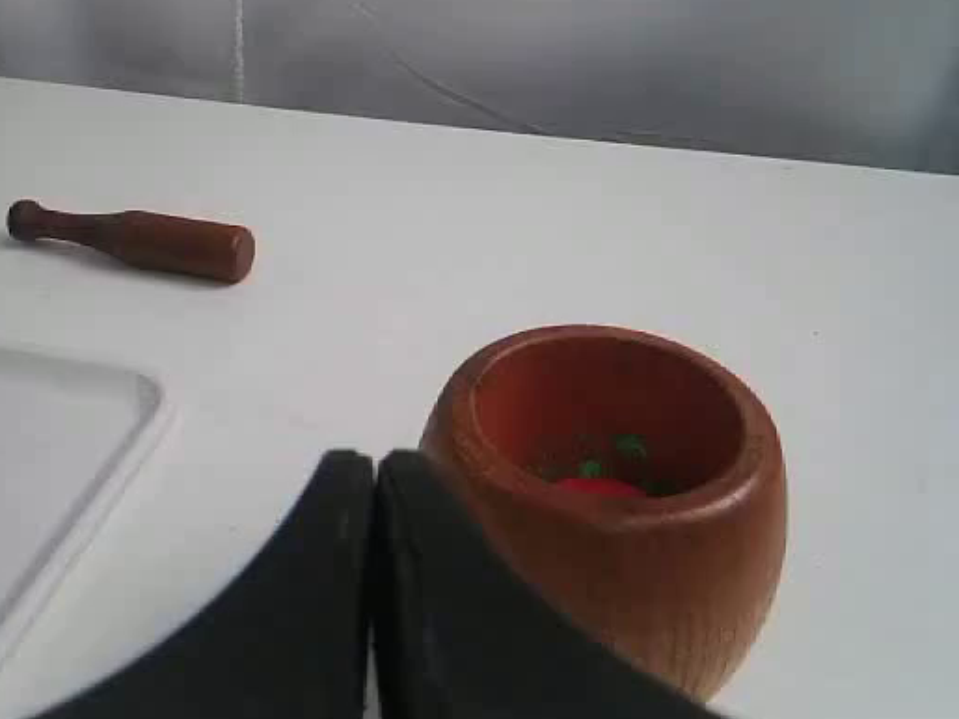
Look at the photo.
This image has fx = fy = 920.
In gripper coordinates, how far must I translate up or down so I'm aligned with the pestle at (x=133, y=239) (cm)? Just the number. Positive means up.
-7.0

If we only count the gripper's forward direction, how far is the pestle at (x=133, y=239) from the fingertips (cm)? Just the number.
39.5

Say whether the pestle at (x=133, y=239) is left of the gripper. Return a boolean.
true

